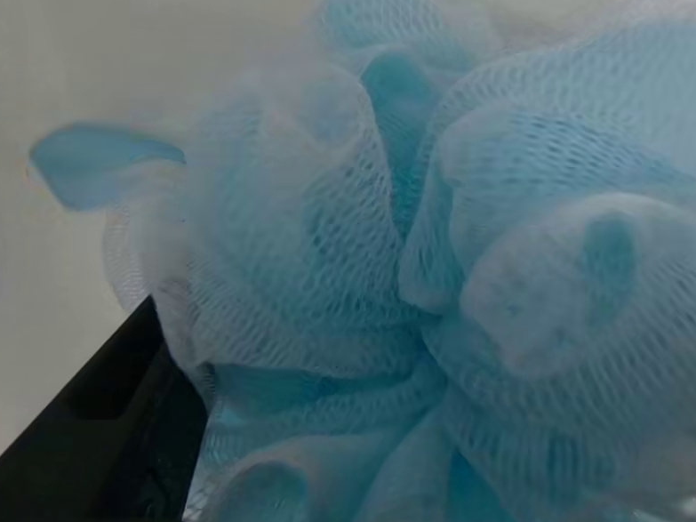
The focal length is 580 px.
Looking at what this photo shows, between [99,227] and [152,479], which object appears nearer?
[152,479]

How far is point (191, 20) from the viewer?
161 millimetres

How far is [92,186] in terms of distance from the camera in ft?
0.607

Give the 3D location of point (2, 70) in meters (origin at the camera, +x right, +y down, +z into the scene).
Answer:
(-0.101, -0.056, 0.181)

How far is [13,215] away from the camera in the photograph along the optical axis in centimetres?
19.8

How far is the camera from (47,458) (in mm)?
74

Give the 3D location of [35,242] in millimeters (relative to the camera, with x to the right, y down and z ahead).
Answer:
(-102, -6, 200)

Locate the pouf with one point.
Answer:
(467, 233)

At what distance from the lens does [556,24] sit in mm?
136

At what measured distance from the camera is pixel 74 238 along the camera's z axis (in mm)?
195

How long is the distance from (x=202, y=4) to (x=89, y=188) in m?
0.067

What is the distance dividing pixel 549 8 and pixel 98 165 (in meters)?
0.138

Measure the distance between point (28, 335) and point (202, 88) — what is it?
11.4 cm

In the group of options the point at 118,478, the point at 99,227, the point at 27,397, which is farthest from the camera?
the point at 27,397

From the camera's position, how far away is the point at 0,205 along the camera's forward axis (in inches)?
7.80

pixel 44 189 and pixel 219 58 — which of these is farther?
pixel 44 189

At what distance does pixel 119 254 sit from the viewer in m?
0.188

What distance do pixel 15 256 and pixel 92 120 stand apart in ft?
0.193
